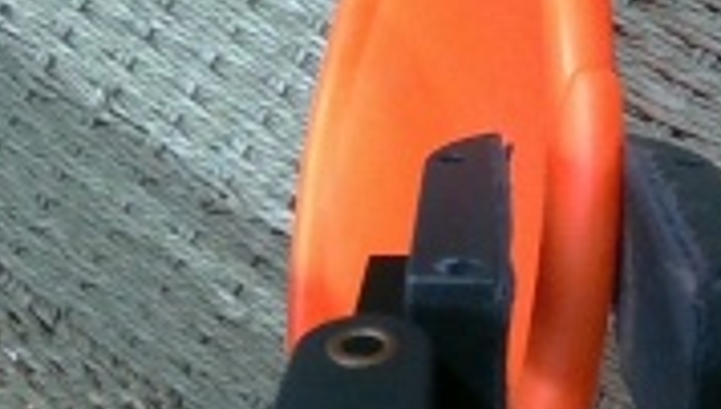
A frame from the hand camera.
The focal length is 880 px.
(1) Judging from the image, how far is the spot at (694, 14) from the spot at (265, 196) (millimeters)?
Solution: 125
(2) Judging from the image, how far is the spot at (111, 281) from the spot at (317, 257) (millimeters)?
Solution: 76
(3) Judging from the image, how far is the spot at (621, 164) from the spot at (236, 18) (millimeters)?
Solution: 187
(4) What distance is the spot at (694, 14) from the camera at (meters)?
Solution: 0.21
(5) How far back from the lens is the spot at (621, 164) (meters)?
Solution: 0.09
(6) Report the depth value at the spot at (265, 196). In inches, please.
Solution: 10
